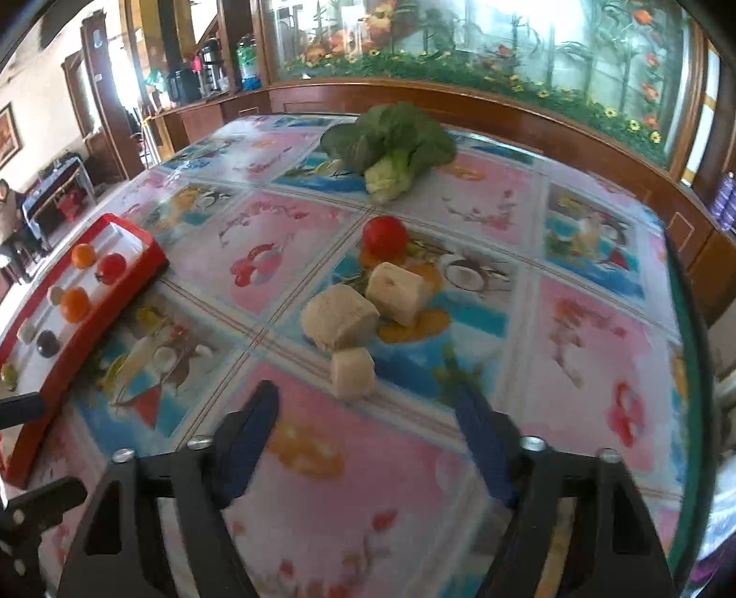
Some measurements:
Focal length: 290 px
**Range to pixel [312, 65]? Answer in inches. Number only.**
37.4

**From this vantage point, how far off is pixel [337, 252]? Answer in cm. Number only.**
21.3

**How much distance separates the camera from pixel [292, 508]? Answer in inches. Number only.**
4.2

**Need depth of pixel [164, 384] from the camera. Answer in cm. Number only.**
14.6

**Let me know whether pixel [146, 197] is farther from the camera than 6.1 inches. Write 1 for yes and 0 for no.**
1

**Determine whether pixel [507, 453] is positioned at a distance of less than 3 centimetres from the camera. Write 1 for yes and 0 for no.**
0

